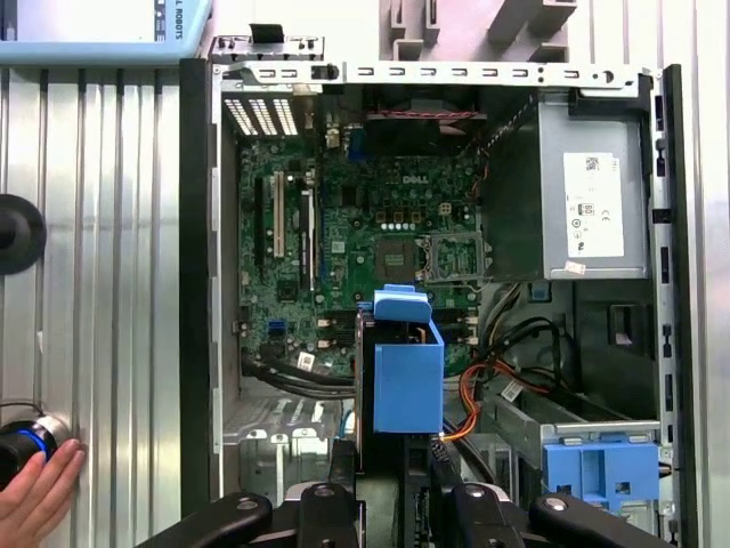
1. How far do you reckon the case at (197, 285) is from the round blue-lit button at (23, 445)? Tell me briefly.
About 28.9 cm, straight-line.
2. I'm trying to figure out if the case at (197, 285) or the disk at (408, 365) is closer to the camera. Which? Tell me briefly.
The disk is closer.
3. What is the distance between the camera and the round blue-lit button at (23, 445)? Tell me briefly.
Estimated at 42.4 cm.
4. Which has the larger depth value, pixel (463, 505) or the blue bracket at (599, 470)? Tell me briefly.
the blue bracket at (599, 470)
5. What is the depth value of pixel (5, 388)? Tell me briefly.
I'd estimate 46.0 cm.
